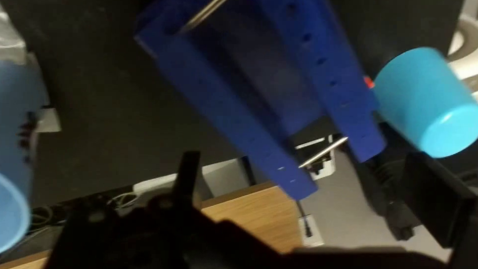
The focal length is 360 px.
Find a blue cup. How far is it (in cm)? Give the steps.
Pixel: (430, 110)
Edge pixels: (391, 60), (463, 149)
Span in pixels = √((463 - 391)² + (149 - 60)²) = 114 px
Actual span ≈ 10.2 cm
Depth = focal length · actual span / span in pixels = 360 · 10.2 / 114 = 32.2 cm
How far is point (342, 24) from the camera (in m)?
0.307
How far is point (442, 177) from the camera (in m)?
0.131
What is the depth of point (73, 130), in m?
0.327
